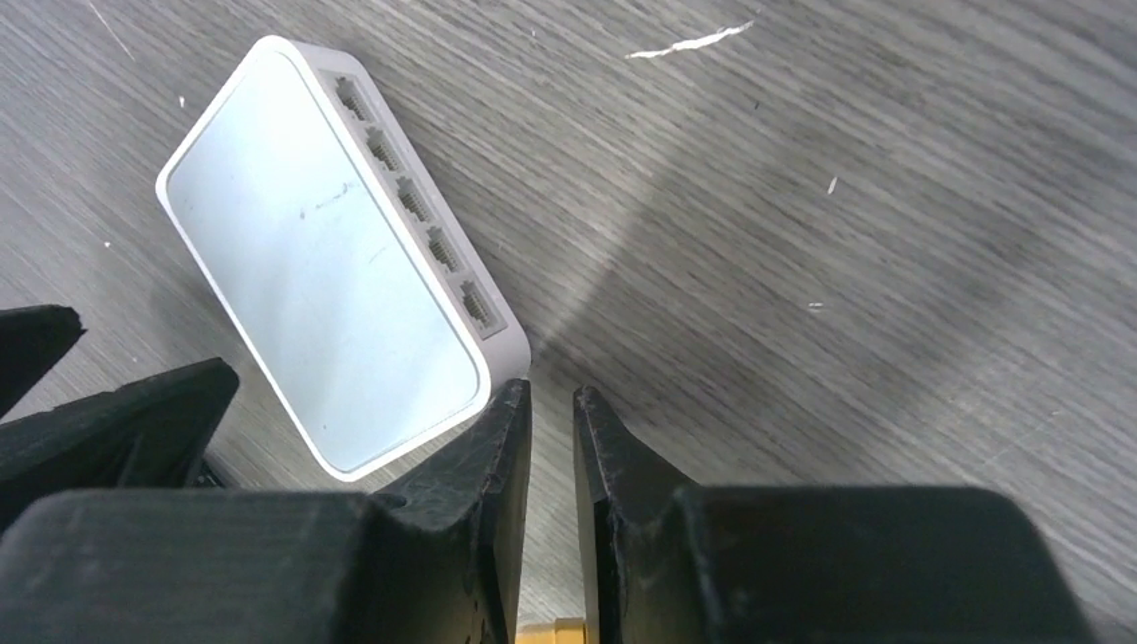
What is the true length of the white box, not its size in pixels? -> 10.2 cm.
Can you tell how far the white box is from the camera? -> 14.2 cm.
